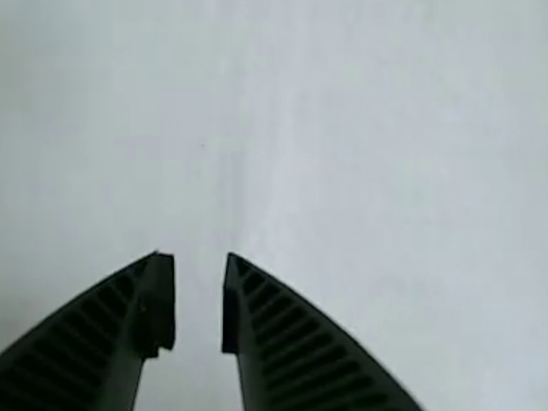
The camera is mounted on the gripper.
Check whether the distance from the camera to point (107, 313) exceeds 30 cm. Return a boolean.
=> false
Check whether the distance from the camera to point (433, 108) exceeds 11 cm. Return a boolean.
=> true
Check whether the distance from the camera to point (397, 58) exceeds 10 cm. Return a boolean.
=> true
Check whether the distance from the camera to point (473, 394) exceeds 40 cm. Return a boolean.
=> false
